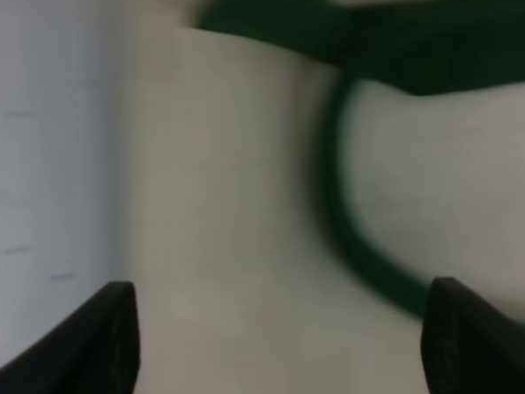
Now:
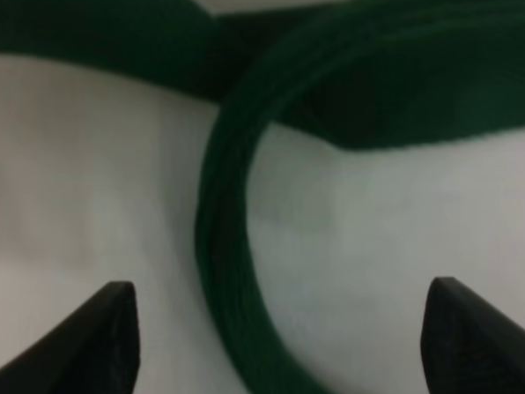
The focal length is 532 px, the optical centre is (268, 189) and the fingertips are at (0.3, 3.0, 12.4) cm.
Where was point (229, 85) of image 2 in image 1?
[341, 58]
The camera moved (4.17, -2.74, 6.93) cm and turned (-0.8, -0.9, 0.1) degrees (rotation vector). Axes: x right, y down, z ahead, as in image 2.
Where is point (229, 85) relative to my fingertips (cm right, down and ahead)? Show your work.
Same point in image 1: (341, 58)
Lens distortion: small
Corrected for the turn = (341, 58) rotated by (0.8, 0.9, -0.1) degrees = (350, 50)
Disparity in x = 350 − 229 = 121 px
Pixels from centre = 350 − 268 = 82 px
Depth = (focal length × move right − pixels from centre × move ahead) ÷ disparity = (532 × 4.17 − 82 × 6.93) ÷ 121 = (2218.44 − 568.26) ÷ 121 = 1650.18 ÷ 121 = 13.6 cm
Right of the camera = (x − centre x) × depth ÷ focal length = (229 − 268) × 13.6 ÷ 532 = -1.0 cm
Down from the camera = (y − centre y) × depth ÷ focal length = (85 − 189) × 13.6 ÷ 532 = -2.7 cm
Offset = (right, down, depth) − fingertips = (-1.0, -2.7, 13.6) − (0.3, 3.0, 12.4) = (-1.3, -5.7, 1.2) cm
Would closing now pinch that exact spot? no
